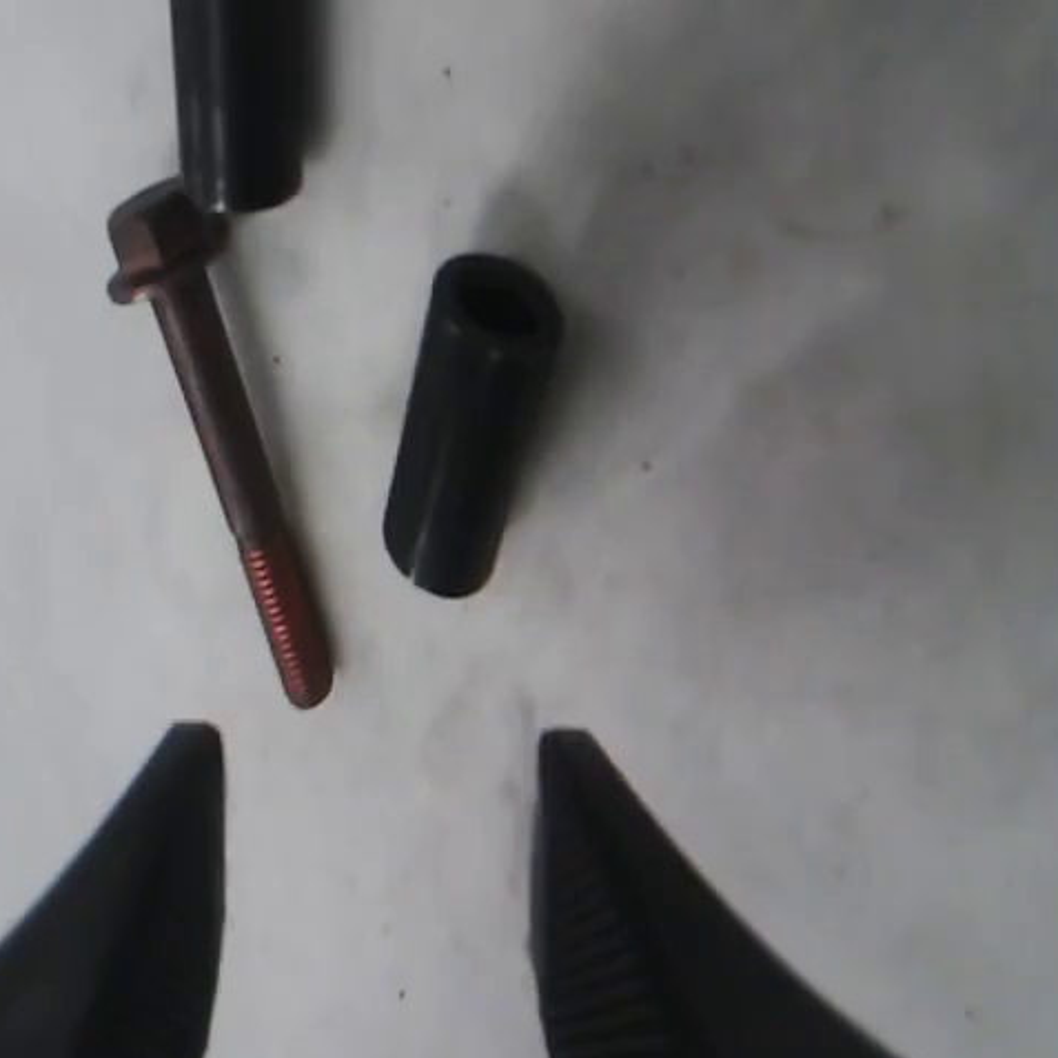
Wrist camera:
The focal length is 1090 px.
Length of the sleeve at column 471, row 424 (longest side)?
4.3 centimetres

